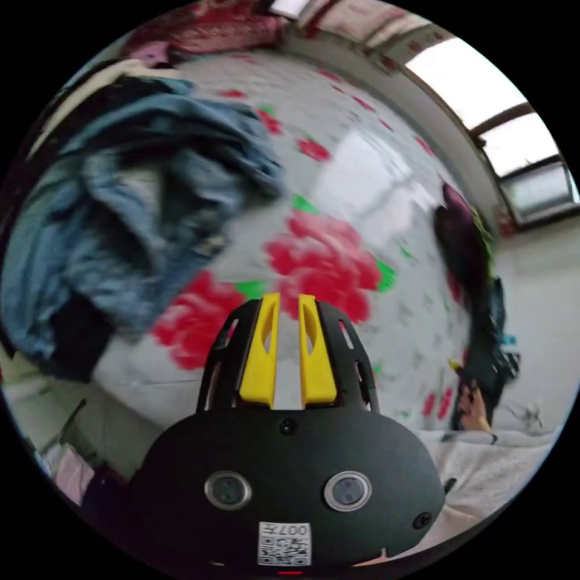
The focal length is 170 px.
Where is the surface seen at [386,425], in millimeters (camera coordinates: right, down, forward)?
(33, 45, 44)

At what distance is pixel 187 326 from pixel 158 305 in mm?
38

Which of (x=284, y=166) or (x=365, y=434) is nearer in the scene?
(x=365, y=434)

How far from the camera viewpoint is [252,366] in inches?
2.80

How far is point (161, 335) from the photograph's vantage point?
13.8 centimetres

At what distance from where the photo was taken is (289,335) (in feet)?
0.605

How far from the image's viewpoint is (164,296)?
0.142 m

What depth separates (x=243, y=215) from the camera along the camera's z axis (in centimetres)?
18.3

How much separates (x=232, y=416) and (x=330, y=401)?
3.8cm

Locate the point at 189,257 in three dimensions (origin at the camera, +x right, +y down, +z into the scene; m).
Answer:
(-0.107, -0.040, 0.156)

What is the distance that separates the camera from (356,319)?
219 millimetres

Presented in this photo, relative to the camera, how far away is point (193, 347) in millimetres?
149

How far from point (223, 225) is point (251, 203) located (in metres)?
0.046

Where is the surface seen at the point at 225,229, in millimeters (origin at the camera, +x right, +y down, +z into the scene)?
(-74, -73, 172)

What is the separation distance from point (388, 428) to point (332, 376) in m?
0.032

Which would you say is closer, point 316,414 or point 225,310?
point 316,414

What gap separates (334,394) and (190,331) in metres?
0.148

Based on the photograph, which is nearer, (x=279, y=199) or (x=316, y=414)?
(x=316, y=414)

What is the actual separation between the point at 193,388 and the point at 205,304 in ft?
0.293

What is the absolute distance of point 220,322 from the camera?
16.1 cm

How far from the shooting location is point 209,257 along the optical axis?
0.163 m
